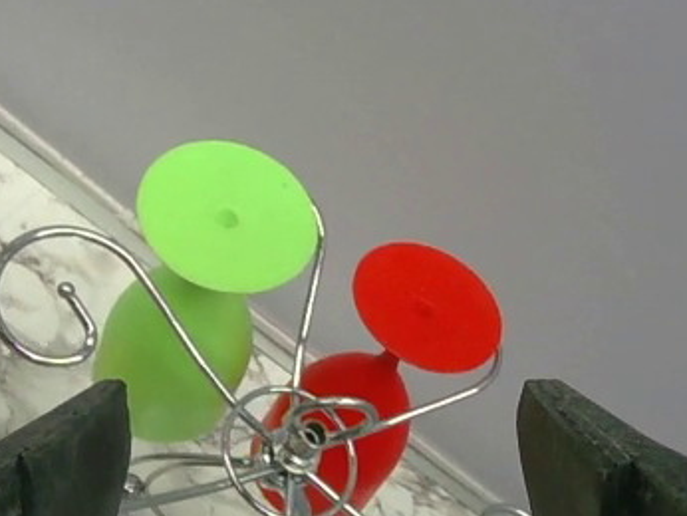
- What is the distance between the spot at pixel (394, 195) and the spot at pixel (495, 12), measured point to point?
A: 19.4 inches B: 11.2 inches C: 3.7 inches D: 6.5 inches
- D: 6.5 inches
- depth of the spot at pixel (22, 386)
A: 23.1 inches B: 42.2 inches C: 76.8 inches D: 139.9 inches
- A: 23.1 inches
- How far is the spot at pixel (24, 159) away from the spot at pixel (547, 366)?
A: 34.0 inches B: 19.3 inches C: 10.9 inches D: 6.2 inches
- B: 19.3 inches
